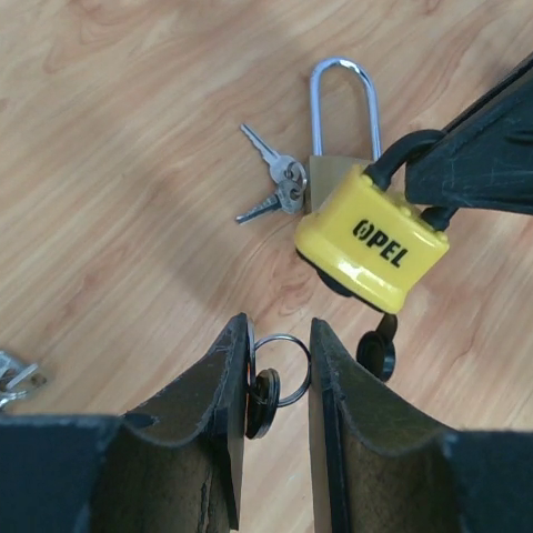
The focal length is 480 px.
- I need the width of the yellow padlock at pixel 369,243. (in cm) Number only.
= 4.3
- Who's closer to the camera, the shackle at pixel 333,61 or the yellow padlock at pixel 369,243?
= yellow padlock
